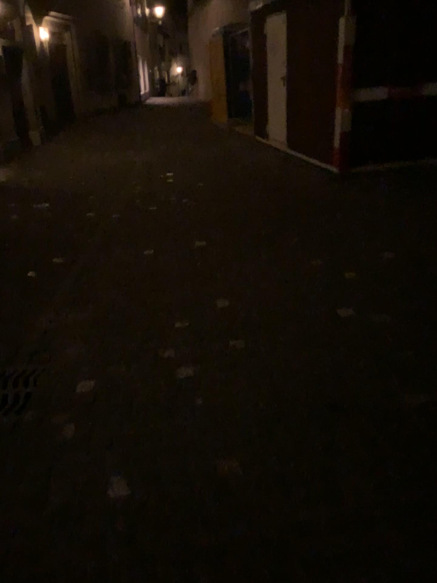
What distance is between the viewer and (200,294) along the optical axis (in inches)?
138

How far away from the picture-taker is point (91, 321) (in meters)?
3.22

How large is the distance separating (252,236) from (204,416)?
2602mm

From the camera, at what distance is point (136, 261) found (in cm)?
416

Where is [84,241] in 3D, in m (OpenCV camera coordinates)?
(-1.32, -0.43, 4.77)

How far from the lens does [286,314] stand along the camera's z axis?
3.14 meters

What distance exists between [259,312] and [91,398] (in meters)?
1.26

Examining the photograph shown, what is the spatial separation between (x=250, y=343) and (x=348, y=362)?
57 centimetres

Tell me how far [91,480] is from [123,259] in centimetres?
257

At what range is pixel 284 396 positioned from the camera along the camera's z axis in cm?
233

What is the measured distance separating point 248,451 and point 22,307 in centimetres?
217

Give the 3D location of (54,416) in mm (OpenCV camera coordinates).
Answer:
(-773, 624, 2281)

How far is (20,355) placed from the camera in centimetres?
287

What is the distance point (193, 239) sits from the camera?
458 centimetres

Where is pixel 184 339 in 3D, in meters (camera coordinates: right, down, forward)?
(-0.20, 0.33, 2.93)

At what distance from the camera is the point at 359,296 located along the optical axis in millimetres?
3311

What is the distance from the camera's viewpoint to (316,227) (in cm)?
475
